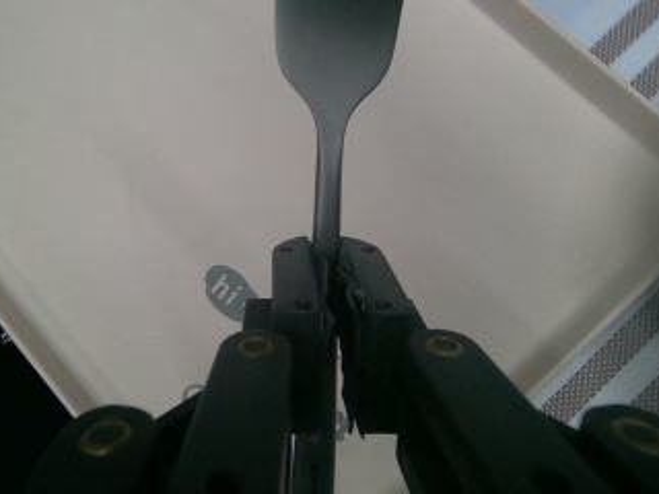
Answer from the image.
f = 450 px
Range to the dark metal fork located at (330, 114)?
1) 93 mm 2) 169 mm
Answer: 1) 93 mm
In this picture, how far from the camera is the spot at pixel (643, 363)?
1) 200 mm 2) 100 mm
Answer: 1) 200 mm
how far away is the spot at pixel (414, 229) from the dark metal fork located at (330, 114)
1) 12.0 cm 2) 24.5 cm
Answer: 1) 12.0 cm
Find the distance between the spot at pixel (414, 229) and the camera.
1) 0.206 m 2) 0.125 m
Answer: 1) 0.206 m
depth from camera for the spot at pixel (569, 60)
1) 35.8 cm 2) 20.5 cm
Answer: 2) 20.5 cm
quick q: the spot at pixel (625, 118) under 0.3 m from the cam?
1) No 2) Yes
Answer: 2) Yes
